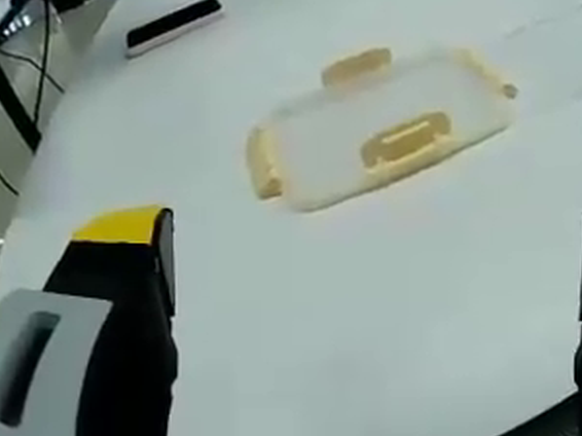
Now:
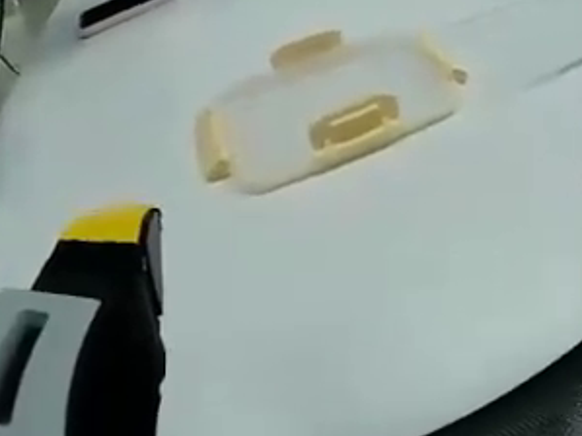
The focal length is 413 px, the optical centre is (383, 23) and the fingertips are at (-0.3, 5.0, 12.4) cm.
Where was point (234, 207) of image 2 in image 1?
[285, 224]
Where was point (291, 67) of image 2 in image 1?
[340, 84]
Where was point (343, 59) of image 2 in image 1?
[393, 76]
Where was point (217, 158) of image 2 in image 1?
[268, 176]
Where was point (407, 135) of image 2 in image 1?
[459, 151]
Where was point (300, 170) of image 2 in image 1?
[352, 187]
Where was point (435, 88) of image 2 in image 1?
[485, 103]
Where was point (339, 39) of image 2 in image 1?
[388, 57]
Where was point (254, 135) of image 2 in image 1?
[305, 152]
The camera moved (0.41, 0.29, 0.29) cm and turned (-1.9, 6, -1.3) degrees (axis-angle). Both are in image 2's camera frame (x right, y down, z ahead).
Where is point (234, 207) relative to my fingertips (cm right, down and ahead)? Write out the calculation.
In image 1: (285, 224)
Lens distortion: too large to triangulate
Depth ≈ 22.7 cm
Right of the camera ≈ -9.2 cm
Down from the camera ≈ 11.4 cm
From the fingertips = (right, down, depth) − fingertips = (-9.2, 11.4, 22.7) − (-0.3, 5.0, 12.4) = (-8.9, 6.4, 10.3) cm
If I closed now, would that point be between the fingertips? no
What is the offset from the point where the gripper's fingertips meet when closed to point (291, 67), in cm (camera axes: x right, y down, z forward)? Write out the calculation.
In image 1: (340, 84)
Lens distortion: small
Corrected for the turn = (340, 84) rotated by (1.9, -6, 1.3) degrees = (295, 69)
Shift in x = 295 − 291 = 4 px, too small to triangulate
Depth ≈ 34.0 cm
Right of the camera = (x − centre x) × depth ÷ focal length = (291 − 383) × 34.0 ÷ 413 = -7.6 cm
Down from the camera = (y − centre y) × depth ÷ focal length = (67 − 23) × 34.0 ÷ 413 = 3.6 cm
From the fingertips = (right, down, depth) − fingertips = (-7.6, 3.6, 34.0) − (-0.3, 5.0, 12.4) = (-7.3, -1.4, 21.6) cm
If I closed now, would that point be between the fingertips? no
